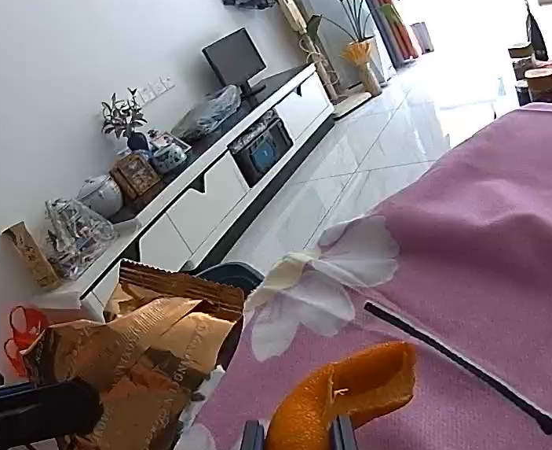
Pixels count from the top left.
> Which would the camera see as farther away: the spot at pixel <549, 189> or the spot at pixel <286, 122>? Answer in a sentence.
Comparing the spot at pixel <286, 122> and the spot at pixel <549, 189>, the more distant object is the spot at pixel <286, 122>.
> Range to the spot at pixel <342, 265>? [feet] Answer in a sentence.
The estimated depth of the spot at pixel <342, 265> from the camera is 0.9 feet.
> Depth to the spot at pixel <466, 25>, please. [feet] Answer in a sentence.
The spot at pixel <466, 25> sits 12.7 feet from the camera.
> what is distance of the spot at pixel <150, 12> to the camera
[feet] Answer in a sentence.
The range from the camera to the spot at pixel <150, 12> is 8.1 feet.
> Can you tell how far the spot at pixel <150, 4> is from the camera? [feet] Answer in a sentence.
Seen from the camera, the spot at pixel <150, 4> lies at a depth of 8.1 feet.
